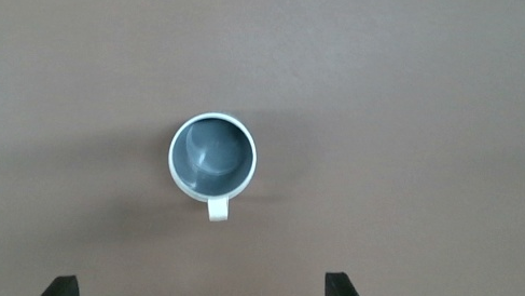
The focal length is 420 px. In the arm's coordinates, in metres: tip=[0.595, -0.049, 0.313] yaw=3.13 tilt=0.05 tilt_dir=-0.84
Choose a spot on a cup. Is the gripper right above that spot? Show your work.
Cup: at (211, 157)
Spot straight below the gripper: (228, 161)
Offset right in the image ≈ -0.018 m
Offset up in the image ≈ 0.005 m
Image right, in the arm's axes = (cos(yaw), sin(yaw)) = (cos(3.13), sin(3.13)) = (-1.000, 0.012)
Image up, in the arm's axes = (-sin(yaw), cos(yaw)) = (-0.012, -1.000)
Move = offset right * image right + offset up * image up = -0.018 * (-1.000, 0.012) + 0.005 * (-0.012, -1.000) = (0.018, -0.005) m
Target = tip + move = (0.595, -0.049) + (0.018, -0.005) = (0.613, -0.054) m
Length of the move = sqrt(0.018^2 + (-0.005)^2) = 0.019 m
Lined up (within 0.02 m)? 0.019 < 0.02, so yes
